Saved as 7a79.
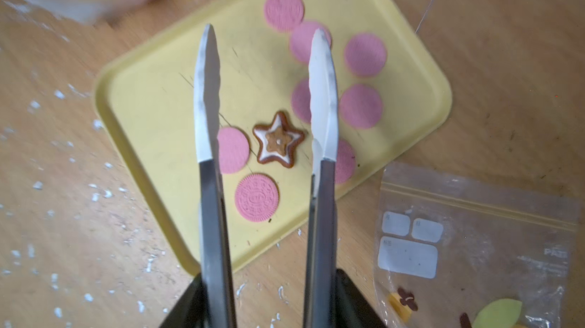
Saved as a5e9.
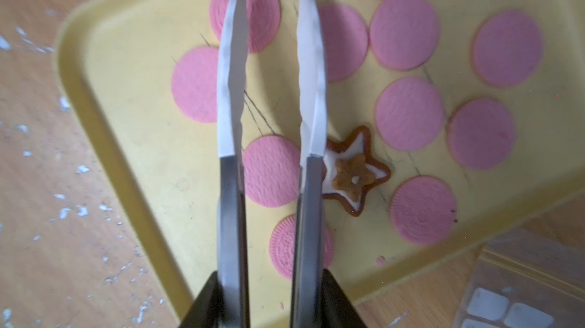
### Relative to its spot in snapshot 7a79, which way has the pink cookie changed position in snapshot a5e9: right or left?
Right

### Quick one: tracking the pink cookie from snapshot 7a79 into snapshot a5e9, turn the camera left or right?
Right

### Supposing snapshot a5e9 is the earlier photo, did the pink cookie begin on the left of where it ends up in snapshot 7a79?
No

